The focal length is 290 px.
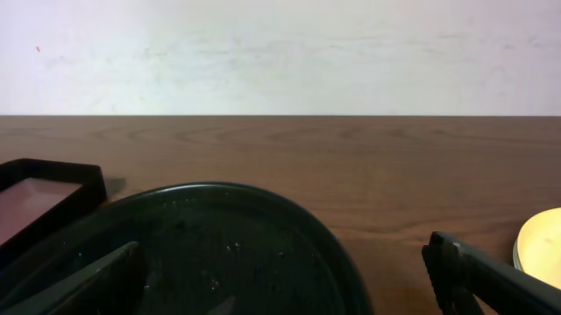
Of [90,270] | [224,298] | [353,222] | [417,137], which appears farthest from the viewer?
[417,137]

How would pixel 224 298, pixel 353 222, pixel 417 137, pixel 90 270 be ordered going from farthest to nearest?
pixel 417 137
pixel 353 222
pixel 224 298
pixel 90 270

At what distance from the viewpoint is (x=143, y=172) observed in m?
0.457

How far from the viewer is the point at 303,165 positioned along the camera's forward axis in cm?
43.9

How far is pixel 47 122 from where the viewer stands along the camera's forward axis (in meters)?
0.686

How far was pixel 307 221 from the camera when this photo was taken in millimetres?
323

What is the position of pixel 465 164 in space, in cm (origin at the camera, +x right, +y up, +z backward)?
(27.2, -1.3, -41.0)

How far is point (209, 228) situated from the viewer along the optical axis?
33.2 cm

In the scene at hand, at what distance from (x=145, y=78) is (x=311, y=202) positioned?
0.490 meters

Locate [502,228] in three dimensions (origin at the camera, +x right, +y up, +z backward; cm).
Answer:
(24.3, -7.9, -30.4)

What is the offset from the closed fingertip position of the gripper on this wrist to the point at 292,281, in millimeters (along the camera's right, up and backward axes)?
(14, -82, -171)

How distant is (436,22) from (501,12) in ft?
0.314

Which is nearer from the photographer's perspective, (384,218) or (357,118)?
(384,218)

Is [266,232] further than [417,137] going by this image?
No

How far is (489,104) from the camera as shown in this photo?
52.3 centimetres

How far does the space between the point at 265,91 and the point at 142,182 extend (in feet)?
0.979

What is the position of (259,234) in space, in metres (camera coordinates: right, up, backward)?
(-0.021, -0.087, -0.318)

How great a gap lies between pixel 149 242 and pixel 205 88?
1.260 feet

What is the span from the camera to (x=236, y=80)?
594 mm

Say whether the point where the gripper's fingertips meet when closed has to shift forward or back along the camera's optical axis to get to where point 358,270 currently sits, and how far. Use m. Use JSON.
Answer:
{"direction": "forward", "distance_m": 0.176}

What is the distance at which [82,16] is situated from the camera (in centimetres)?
59.1

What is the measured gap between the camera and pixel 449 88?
0.522 m

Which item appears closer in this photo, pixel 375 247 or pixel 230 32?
pixel 375 247

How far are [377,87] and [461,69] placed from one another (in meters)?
0.144

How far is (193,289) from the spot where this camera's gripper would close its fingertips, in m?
0.210

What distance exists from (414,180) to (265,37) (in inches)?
14.52

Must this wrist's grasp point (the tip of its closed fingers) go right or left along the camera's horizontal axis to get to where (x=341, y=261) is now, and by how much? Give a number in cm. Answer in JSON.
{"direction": "right", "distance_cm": 6.2}
